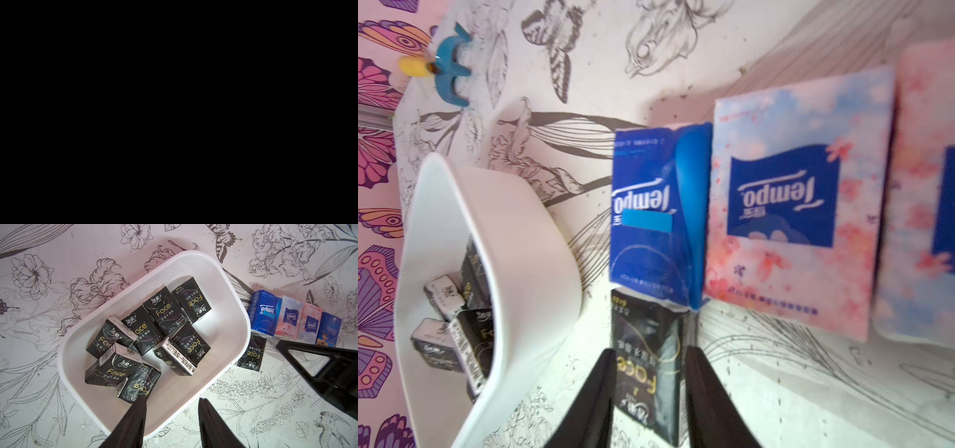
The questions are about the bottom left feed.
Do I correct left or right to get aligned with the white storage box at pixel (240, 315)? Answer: right
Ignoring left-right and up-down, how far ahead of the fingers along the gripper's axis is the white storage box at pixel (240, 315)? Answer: 11.8 cm
